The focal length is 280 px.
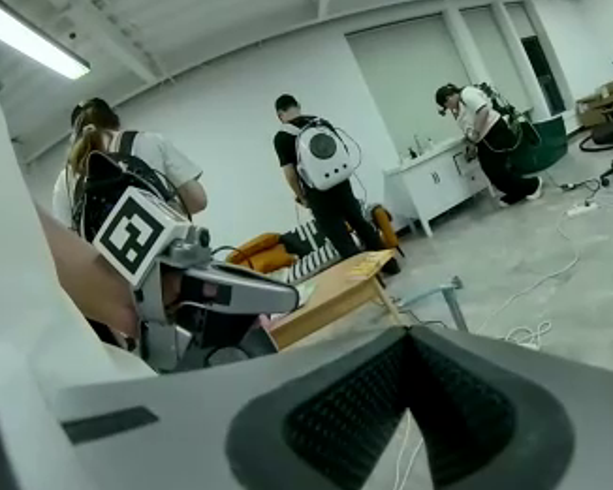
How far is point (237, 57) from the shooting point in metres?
2.924

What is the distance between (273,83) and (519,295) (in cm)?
311.6

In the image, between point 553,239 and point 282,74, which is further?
point 282,74

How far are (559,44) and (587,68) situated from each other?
74.1 centimetres

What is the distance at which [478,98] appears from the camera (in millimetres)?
1868

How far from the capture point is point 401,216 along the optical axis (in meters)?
3.129

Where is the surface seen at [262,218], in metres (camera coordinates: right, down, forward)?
(-0.480, -0.276, 3.214)

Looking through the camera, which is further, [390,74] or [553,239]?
[390,74]

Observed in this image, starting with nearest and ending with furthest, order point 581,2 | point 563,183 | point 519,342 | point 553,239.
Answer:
point 519,342 → point 553,239 → point 563,183 → point 581,2

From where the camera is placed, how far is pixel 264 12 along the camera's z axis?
2.569m

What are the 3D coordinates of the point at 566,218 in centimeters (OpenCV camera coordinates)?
(175.3, -10.8, 140.4)

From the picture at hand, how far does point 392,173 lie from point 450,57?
1971mm

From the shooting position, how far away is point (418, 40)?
2846mm

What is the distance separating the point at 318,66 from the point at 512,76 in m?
2.847

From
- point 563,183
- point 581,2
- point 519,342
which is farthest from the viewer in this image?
point 581,2

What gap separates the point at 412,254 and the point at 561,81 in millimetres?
3902

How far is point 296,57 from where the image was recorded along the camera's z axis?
289.8 cm

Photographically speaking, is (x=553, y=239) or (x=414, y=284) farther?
(x=414, y=284)

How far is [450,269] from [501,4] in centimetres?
407.1

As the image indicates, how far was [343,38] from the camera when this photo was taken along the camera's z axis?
9.258 ft

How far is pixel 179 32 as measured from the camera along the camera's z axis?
2.499 metres

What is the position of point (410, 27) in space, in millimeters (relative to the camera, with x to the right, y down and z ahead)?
(1154, -2804, 2810)

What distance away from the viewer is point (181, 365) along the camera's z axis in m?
0.296
